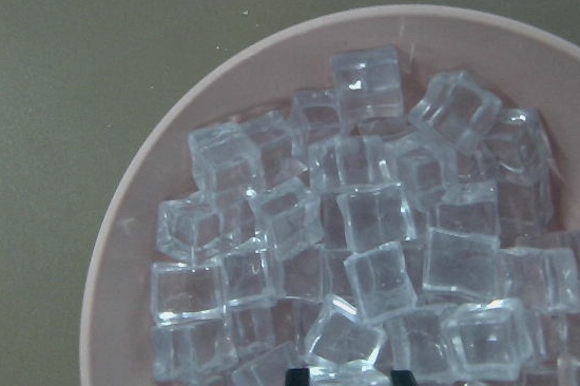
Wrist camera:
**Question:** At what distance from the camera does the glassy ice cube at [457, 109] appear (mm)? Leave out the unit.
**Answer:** 175

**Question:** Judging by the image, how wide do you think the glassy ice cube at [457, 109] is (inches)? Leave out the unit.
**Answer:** 1.0

